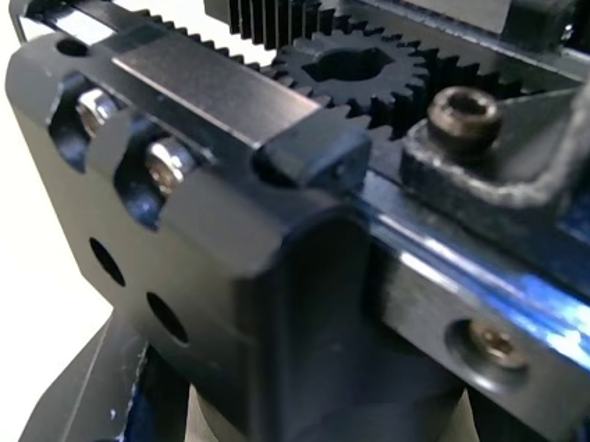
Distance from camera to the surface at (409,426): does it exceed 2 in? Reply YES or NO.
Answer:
YES
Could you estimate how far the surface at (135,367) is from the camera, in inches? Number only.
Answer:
2.5
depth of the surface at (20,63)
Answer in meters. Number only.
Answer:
0.055
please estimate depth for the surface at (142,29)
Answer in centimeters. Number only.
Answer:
5.9
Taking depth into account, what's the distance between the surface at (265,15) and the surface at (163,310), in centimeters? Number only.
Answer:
4.5
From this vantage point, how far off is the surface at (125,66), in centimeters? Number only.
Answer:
5.5
